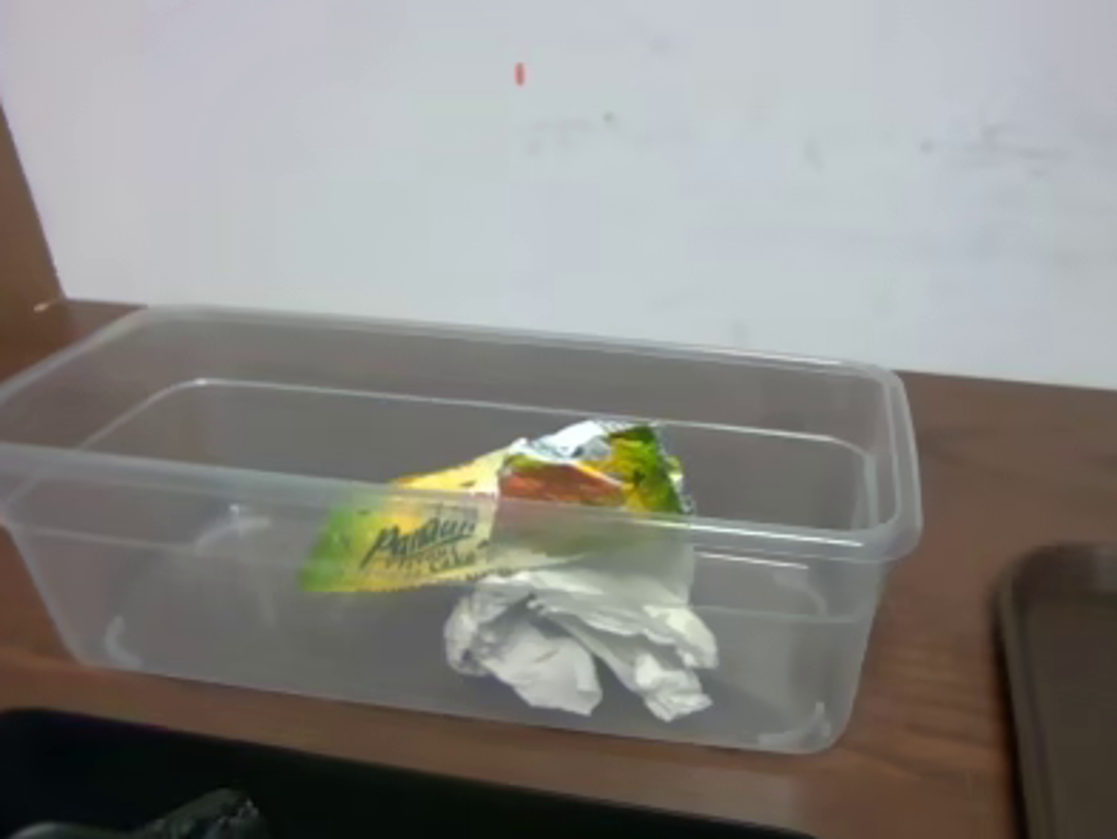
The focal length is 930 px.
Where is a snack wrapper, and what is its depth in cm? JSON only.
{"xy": [447, 536], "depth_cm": 28.6}
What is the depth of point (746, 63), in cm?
53.1
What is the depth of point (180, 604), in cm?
31.9
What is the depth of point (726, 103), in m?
0.54
